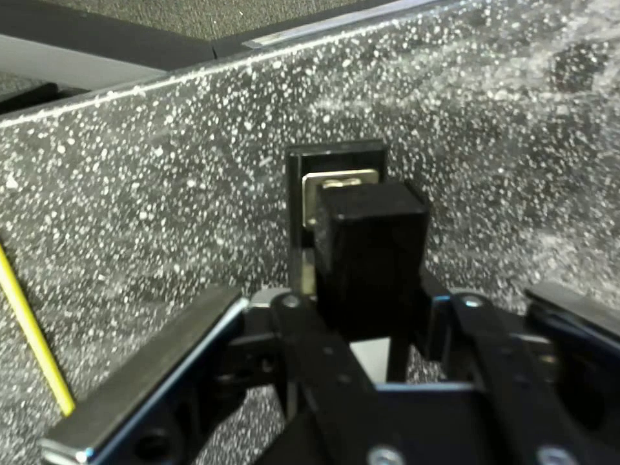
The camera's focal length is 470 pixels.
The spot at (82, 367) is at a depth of 27.3 cm.
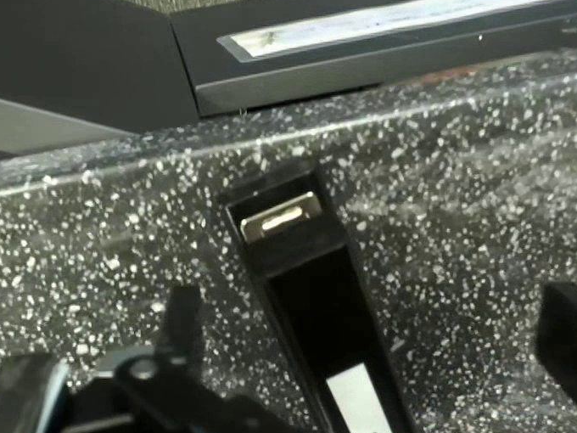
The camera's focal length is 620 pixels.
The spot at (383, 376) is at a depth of 21.2 cm.
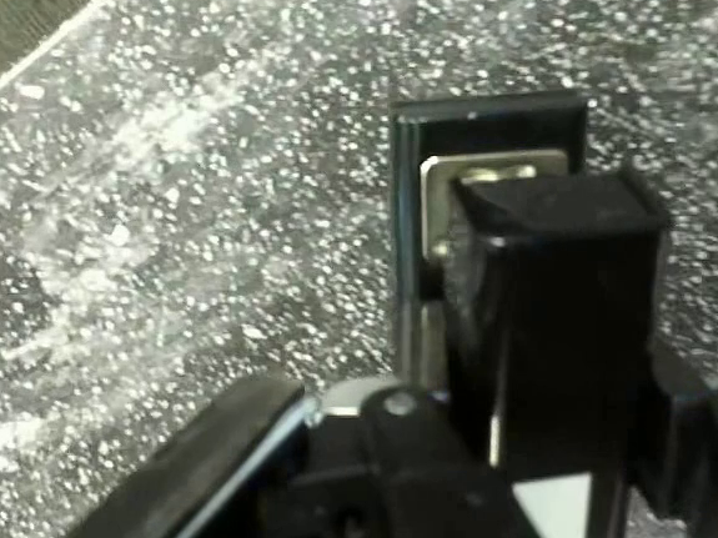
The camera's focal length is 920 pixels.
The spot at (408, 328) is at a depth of 18.3 cm.
